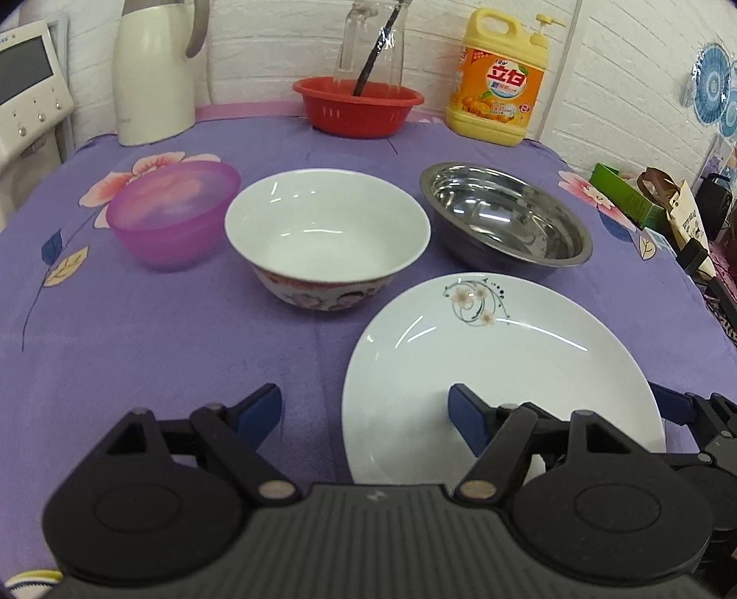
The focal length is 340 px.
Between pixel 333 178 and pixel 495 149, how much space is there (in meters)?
0.37

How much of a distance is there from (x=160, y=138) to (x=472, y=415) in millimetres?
503

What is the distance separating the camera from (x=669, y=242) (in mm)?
581

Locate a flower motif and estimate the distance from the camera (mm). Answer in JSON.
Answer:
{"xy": [464, 297], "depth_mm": 194}

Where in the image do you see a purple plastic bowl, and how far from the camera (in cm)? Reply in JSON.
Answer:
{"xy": [173, 212], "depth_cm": 23.5}

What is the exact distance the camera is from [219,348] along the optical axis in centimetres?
16.9

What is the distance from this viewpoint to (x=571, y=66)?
0.50m

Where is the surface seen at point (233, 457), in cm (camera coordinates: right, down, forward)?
(-3.3, 3.5, 6.8)

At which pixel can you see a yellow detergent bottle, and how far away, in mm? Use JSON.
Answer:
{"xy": [500, 79], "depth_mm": 427}

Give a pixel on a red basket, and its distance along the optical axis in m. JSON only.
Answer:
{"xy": [359, 106], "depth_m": 0.365}

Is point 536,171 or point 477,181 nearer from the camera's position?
point 477,181

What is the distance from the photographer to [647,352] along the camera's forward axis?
218 millimetres

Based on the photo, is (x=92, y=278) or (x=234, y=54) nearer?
(x=92, y=278)

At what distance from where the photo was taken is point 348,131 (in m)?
0.40

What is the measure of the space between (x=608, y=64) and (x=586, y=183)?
1.241 ft

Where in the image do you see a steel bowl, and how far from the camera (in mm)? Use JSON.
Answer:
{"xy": [507, 217], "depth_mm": 273}

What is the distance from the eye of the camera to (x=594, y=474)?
5.7 centimetres

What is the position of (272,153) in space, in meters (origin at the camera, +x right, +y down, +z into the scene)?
(-0.120, -0.172, 0.347)

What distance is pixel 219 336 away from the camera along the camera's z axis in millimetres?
174

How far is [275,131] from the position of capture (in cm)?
40.2

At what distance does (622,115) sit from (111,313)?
3.298ft

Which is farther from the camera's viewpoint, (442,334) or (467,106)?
(467,106)

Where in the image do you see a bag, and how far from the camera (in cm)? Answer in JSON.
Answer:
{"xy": [663, 203], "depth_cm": 57.6}
